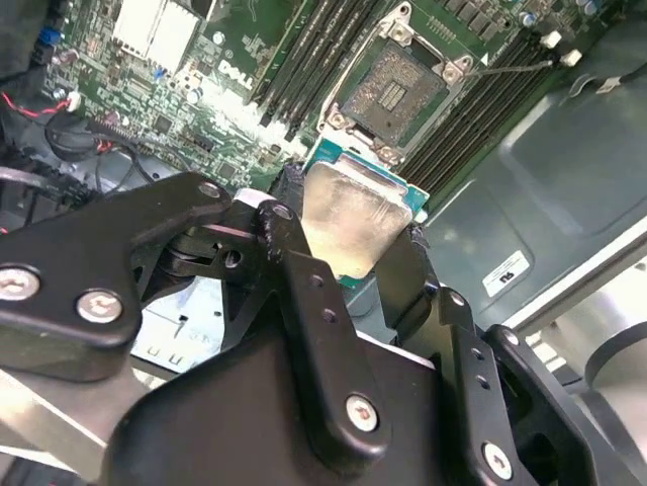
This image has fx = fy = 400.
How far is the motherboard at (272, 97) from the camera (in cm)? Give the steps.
Real size ≈ 34.8 cm
Edge pixels: (53, 97), (532, 97)
Size in the image = 532 − 53 = 479 px
Depth = focal length × real size / size in the image = 400 × 34.8 / 479 = 29.1 cm
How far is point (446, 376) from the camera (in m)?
0.087
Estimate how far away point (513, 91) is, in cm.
28.4
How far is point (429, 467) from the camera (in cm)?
6.7
